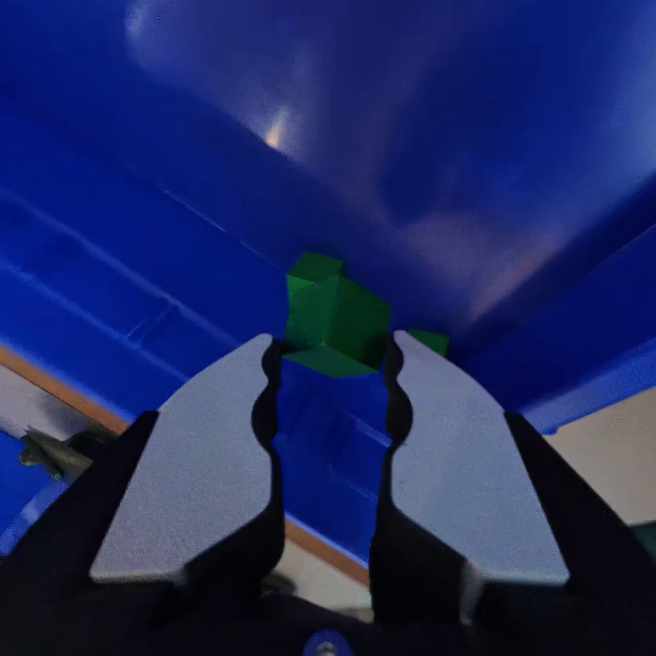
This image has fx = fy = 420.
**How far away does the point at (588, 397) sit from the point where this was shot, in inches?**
5.1

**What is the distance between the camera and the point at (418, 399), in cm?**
9.5

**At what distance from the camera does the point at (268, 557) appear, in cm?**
7.1

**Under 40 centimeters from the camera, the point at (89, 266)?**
yes

